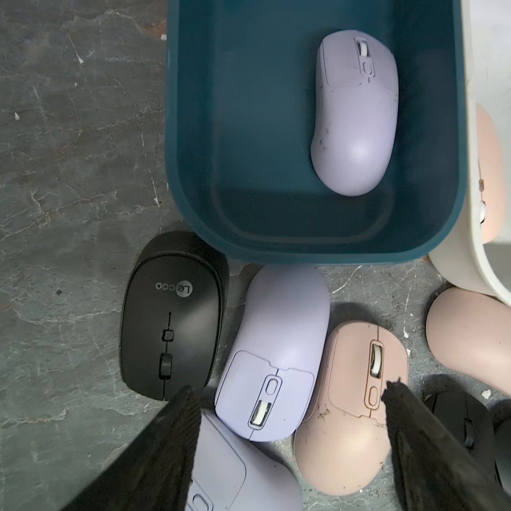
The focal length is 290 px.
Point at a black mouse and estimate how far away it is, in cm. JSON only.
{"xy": [179, 279], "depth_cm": 16.7}
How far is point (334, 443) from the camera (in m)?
0.173
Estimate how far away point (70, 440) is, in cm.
17.8
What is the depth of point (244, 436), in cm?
17.7
